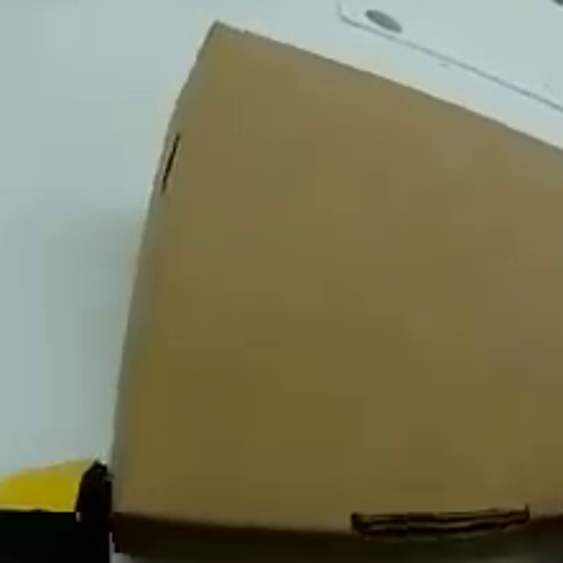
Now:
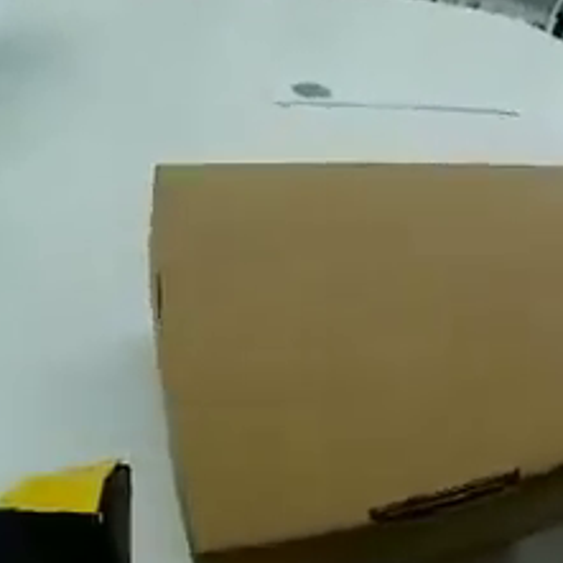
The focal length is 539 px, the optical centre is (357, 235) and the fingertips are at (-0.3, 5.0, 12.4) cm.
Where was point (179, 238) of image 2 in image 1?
[212, 105]
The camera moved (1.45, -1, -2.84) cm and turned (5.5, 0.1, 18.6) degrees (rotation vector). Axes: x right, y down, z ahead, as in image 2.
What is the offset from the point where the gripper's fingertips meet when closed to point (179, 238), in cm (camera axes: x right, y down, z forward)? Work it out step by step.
In image 1: (212, 105)
Lens distortion: too large to triangulate
Depth ≈ 16.9 cm
Right of the camera ≈ -5.8 cm
Down from the camera ≈ 0.1 cm
From the fingertips = (right, down, depth) − fingertips = (-5.8, 0.1, 16.9) − (-0.3, 5.0, 12.4) = (-5.5, -4.9, 4.5) cm
Would the fingertips close on that exact spot? no
